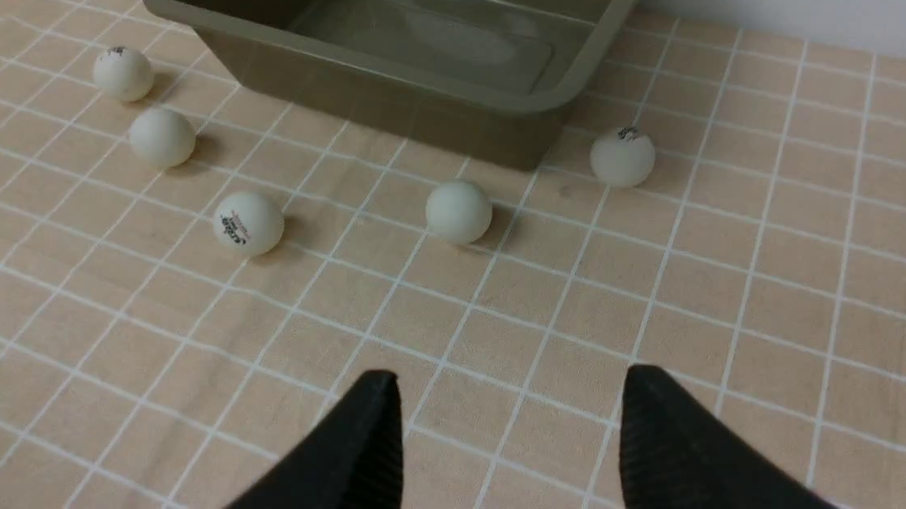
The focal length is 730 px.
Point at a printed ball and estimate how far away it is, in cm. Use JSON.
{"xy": [622, 157], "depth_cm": 44.8}
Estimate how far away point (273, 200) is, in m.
0.483
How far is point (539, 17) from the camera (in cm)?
58.6
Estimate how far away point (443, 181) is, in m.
0.486
